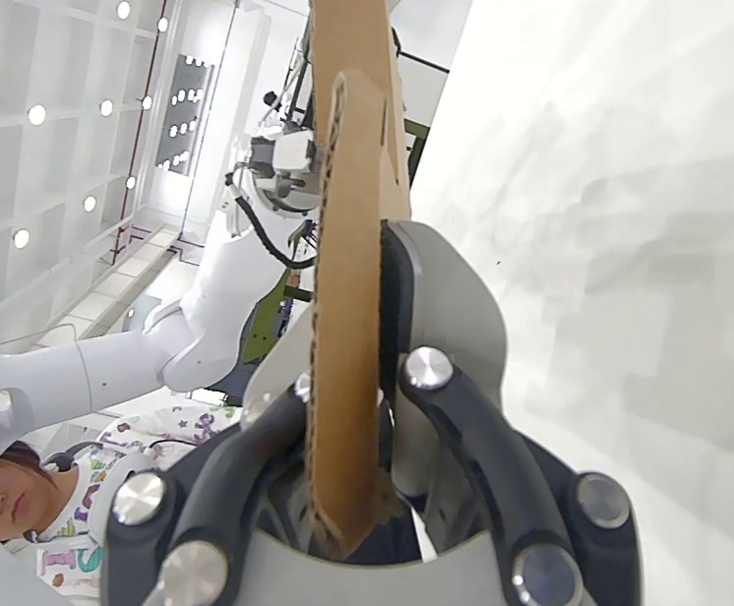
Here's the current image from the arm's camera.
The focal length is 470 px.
Input: Do you think the spot at pixel x=591, y=552 or the spot at pixel x=35, y=275 is closer to the camera?
Output: Closer: the spot at pixel x=591, y=552
Input: Do you think the spot at pixel x=95, y=175 or the spot at pixel x=52, y=107 is closer to the camera?
Output: Closer: the spot at pixel x=52, y=107
Input: Do you think the spot at pixel x=261, y=533 or the spot at pixel x=55, y=57 is closer to the camera?
Output: Closer: the spot at pixel x=261, y=533
Input: Guess how far the spot at pixel x=620, y=25 is from the lens.
Output: The spot at pixel x=620, y=25 sits about 0.28 m away.
Input: How far is the spot at pixel x=55, y=57 from the spot at pixel x=591, y=552?
Output: My estimate is 6.21 m.
Input: What's the as-the-crow-flies distance from the spot at pixel x=620, y=25 to the spot at pixel x=35, y=275?
Output: 6.73 m
Input: distance from the spot at pixel x=95, y=175 to the spot at pixel x=52, y=107?
Output: About 1.11 m, straight-line.
